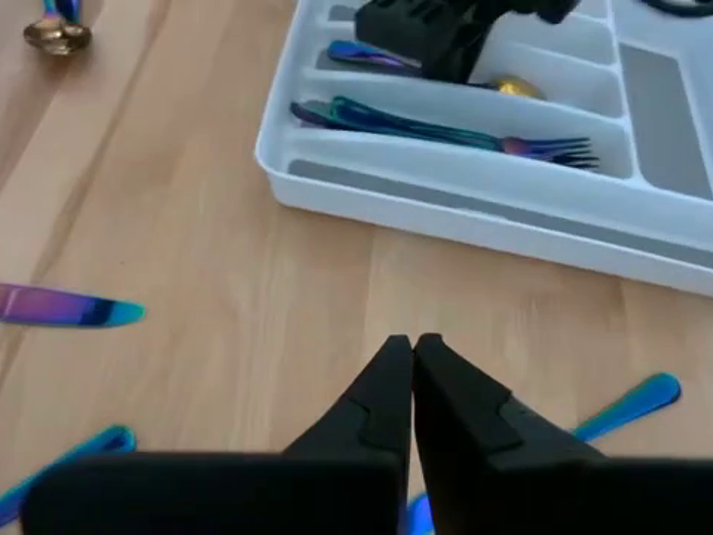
> How do point (208,204) and point (83,320) compare, which is closer to the camera? Answer in a sentence.
It's point (83,320).
> Find the depth of point (129,231). No need to be exact. Tell me briefly.
303 mm.
> Which is at a greater distance from the camera, point (569,399) or point (208,34)? Answer in a sentence.
Point (208,34) lies farther out.
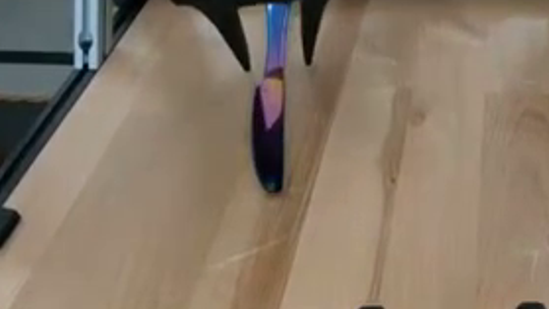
> How do point (231,71) and point (433,164) compare, which is closer to the camera? Answer in a sentence.
It's point (433,164).
> Find the depth of point (262,201). No need to be exact. Tell me briefly.
366 mm.
> Which is at a greater distance from the camera, point (274,282) or point (14,197)? Answer in a sentence.
Point (14,197) lies farther out.
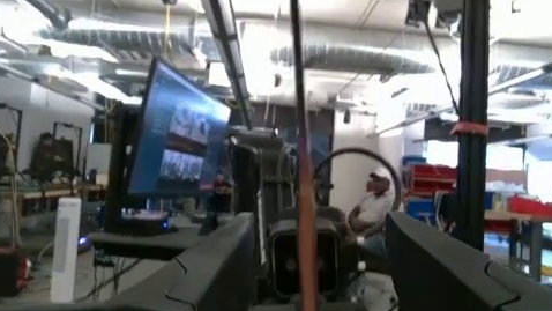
> How do point (13,300) and point (88,2) compare, which is closer to the camera? Answer in a sentence.
It's point (13,300).
> Find the depth of point (213,310). No need to be exact. Tell me briefly.
61 mm.
> Which is at a greater distance from the camera, point (495,36) or point (82,273)? Answer in a sentence.
Point (495,36) lies farther out.
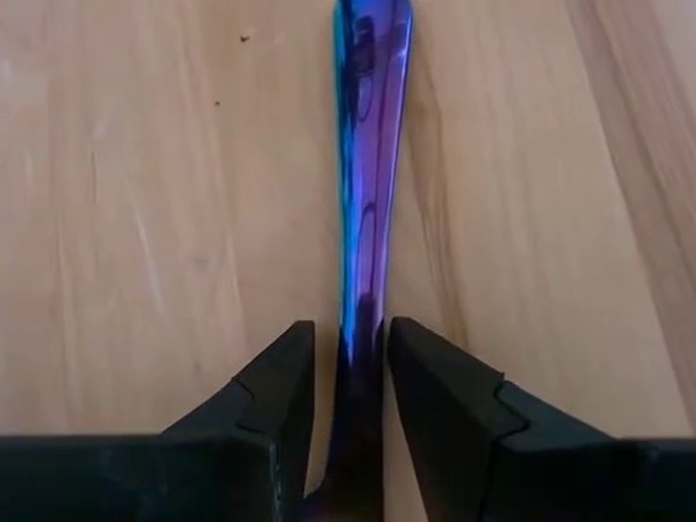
> Find the depth of point (138,65). No need to be exact. Tell me briefly.
122 mm.
